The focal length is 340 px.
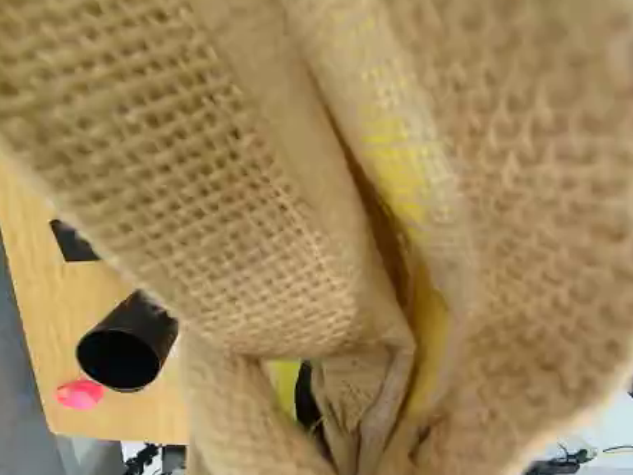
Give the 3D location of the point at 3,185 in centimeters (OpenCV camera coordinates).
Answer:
(-40.1, -6.4, 49.2)

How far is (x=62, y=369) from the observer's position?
1.955ft

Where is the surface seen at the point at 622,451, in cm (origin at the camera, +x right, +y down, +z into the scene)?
(182.7, 127.1, 172.8)

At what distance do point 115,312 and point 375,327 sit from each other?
385 millimetres

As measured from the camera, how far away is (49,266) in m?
0.529

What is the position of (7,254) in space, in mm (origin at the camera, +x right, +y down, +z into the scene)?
(-430, 27, 524)

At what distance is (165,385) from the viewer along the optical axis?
600 millimetres

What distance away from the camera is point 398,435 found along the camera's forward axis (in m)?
0.112

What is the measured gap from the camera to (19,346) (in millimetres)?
663

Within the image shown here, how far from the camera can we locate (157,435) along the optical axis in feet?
2.091

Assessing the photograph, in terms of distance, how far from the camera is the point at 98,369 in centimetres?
40.4

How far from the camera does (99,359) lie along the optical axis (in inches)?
16.00

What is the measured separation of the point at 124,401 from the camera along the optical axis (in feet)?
2.015

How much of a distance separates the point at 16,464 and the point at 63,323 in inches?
15.40
